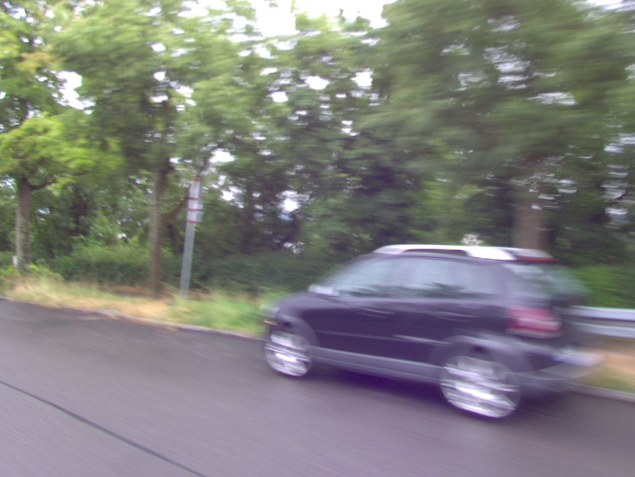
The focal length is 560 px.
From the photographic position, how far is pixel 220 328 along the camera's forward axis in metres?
10.4

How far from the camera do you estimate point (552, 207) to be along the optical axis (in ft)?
41.4

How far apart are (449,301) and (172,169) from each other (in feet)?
35.7

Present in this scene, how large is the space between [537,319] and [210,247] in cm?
1542

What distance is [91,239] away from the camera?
91.1 ft

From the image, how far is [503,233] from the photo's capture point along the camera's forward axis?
11776 mm

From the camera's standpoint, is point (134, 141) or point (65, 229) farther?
point (65, 229)

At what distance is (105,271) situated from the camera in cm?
2259

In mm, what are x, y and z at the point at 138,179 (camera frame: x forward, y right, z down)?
(16076, -5069, -1630)

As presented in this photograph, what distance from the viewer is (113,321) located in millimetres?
12512

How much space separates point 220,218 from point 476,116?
10.8 meters

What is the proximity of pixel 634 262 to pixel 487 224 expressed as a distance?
2814 millimetres

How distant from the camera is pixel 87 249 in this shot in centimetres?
2676

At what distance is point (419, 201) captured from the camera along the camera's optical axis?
45.3ft

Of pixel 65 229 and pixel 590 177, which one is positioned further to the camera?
pixel 65 229

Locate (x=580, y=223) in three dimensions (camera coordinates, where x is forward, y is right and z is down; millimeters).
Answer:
(12227, 5805, -326)

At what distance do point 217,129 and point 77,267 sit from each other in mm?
15377

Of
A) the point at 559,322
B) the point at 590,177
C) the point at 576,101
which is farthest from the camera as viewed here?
the point at 590,177

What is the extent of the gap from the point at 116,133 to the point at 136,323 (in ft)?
14.5

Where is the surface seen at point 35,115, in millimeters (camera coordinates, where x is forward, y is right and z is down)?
(20313, -10018, -4238)

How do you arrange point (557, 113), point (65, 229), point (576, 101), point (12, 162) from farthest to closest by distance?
1. point (65, 229)
2. point (12, 162)
3. point (576, 101)
4. point (557, 113)

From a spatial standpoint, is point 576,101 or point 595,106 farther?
point 576,101

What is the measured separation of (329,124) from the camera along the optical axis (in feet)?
41.9
